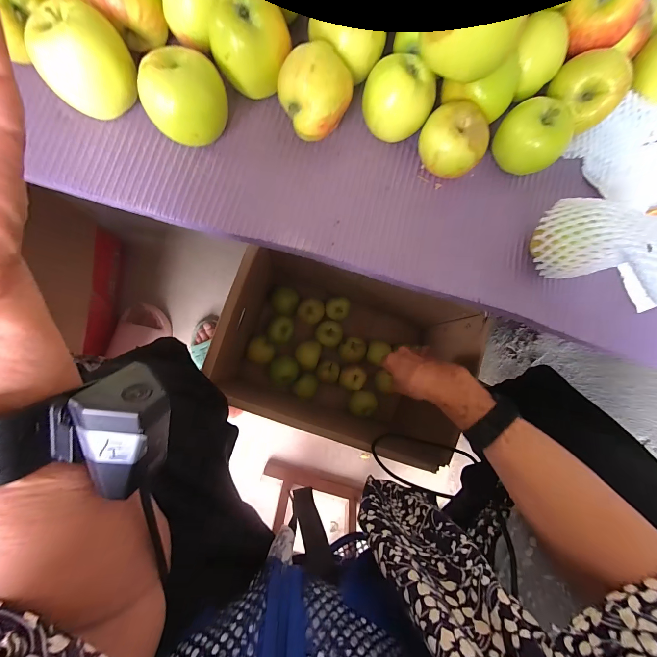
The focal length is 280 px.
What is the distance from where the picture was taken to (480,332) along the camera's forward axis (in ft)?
1.591

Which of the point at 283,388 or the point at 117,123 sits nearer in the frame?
the point at 117,123

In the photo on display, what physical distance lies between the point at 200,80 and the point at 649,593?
1.583 feet

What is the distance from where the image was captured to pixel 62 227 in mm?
434

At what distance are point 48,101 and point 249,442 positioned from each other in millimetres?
664

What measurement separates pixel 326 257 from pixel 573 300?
0.265 m

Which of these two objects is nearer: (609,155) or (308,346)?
(609,155)

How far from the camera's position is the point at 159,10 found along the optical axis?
0.241 m

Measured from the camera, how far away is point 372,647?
0.194 m

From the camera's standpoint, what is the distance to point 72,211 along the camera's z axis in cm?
44.4

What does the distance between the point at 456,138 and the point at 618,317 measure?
260 millimetres

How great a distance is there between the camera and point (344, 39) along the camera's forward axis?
0.244 meters

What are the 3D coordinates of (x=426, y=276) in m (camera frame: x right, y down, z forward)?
(0.095, -0.050, 0.275)

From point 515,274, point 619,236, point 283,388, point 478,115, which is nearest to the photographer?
point 619,236

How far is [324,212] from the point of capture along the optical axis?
0.271 metres

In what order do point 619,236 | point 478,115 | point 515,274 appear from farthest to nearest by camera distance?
1. point 515,274
2. point 478,115
3. point 619,236

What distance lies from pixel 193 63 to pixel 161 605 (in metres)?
0.399

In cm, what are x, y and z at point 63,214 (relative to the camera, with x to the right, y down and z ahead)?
(-40.1, -17.3, 43.1)

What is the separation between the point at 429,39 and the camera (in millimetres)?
215

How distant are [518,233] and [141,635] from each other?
1.460 feet

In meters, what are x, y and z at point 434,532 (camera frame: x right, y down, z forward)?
(0.095, 0.182, 0.254)

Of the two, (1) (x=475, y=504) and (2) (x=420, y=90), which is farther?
(1) (x=475, y=504)

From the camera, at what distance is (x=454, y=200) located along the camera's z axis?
29.6cm
